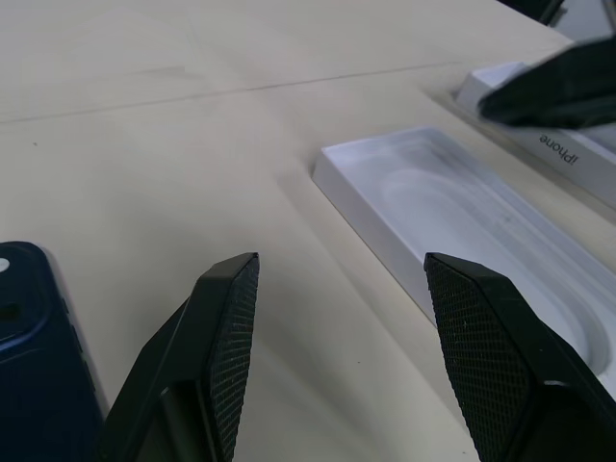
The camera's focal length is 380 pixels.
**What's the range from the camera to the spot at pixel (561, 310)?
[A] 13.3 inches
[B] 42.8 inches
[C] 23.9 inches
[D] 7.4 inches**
D

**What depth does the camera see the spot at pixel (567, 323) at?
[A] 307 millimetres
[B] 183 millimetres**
B

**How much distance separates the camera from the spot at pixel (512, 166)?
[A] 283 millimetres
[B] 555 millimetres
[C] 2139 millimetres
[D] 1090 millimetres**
A

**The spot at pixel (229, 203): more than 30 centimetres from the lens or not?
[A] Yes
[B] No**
B

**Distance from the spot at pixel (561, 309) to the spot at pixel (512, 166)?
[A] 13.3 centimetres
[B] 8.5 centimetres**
A

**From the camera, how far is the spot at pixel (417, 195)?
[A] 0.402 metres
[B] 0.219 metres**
B

